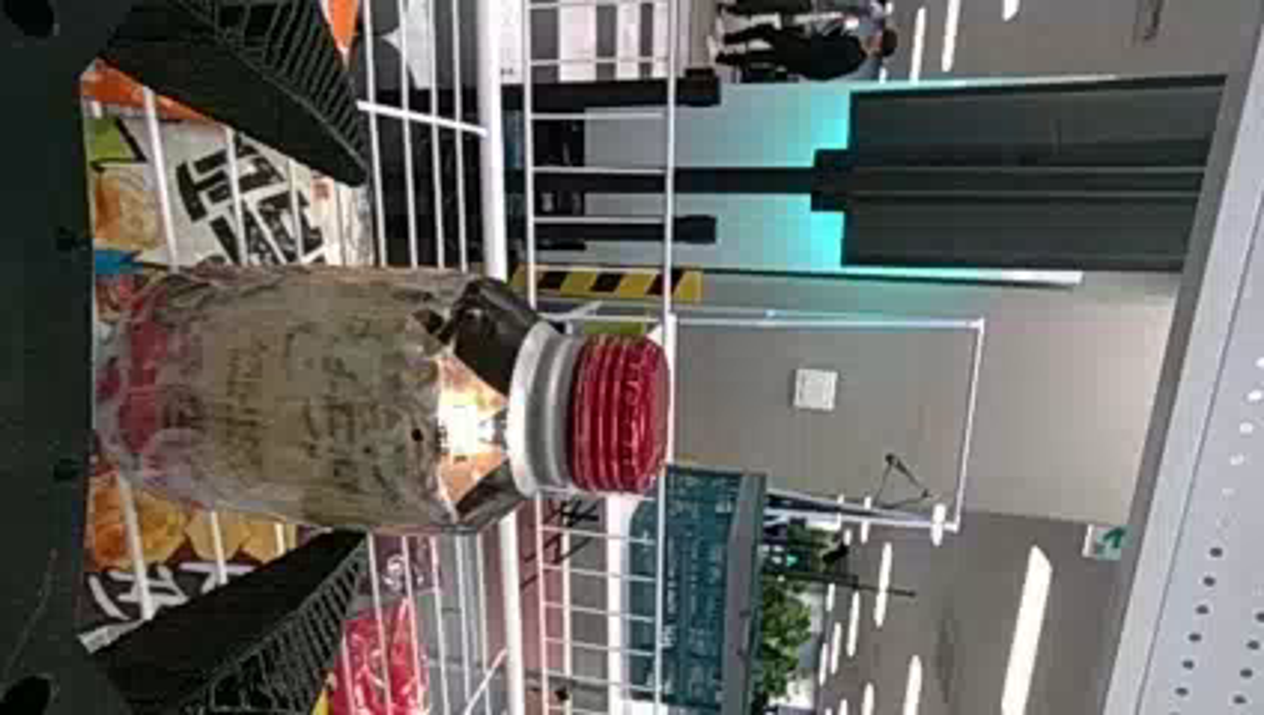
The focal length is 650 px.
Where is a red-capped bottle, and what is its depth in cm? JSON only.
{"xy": [344, 397], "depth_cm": 13.4}
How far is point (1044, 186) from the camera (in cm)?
112.2
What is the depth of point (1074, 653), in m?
4.56
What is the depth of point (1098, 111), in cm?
112.4
